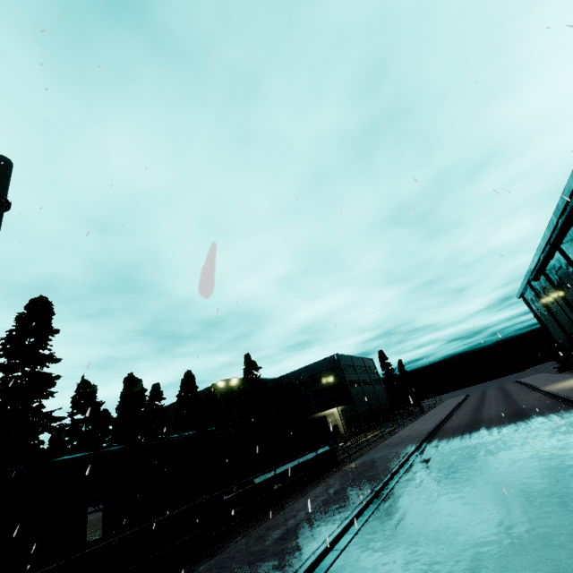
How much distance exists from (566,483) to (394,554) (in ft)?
21.0

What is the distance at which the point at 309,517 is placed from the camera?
43.1 ft

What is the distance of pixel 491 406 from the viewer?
1467 inches

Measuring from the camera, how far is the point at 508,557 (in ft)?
22.1

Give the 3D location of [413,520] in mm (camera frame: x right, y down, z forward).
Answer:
(4536, 8383, 10258)

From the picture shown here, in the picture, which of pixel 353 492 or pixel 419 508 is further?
pixel 353 492

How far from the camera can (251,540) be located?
12.5 m

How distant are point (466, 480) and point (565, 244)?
3343 cm

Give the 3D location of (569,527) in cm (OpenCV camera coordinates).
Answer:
(706, 601, 714)

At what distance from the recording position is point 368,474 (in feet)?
59.5

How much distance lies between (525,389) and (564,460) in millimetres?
42563

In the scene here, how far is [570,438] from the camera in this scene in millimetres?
14180

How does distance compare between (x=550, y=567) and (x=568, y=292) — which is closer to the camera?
(x=550, y=567)

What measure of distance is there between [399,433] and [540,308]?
40483 millimetres

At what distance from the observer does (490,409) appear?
1339 inches

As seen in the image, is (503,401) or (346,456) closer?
(346,456)

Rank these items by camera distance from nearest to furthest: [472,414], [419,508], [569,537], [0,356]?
[569,537], [419,508], [0,356], [472,414]

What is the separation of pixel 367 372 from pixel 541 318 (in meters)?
36.3

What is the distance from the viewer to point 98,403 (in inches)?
1624

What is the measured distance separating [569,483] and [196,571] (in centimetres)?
1349

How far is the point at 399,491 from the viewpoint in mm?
13898

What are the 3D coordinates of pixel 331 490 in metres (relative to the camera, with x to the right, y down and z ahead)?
(2.70, 12.14, 17.08)

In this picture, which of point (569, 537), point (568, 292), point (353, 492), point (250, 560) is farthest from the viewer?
point (568, 292)
